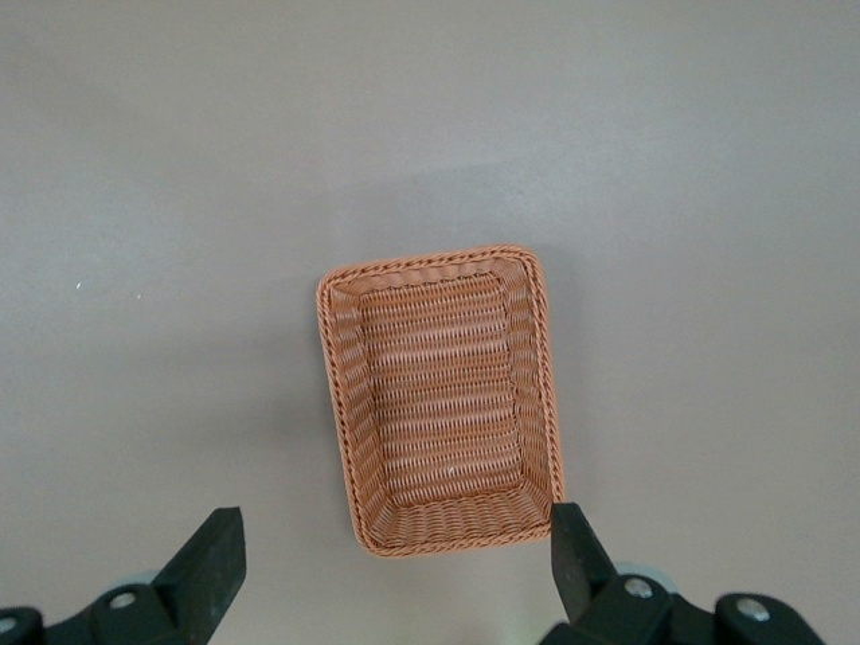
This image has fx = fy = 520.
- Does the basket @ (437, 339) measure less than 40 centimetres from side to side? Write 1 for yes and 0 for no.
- 1
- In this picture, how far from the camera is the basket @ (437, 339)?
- 59.2 centimetres.
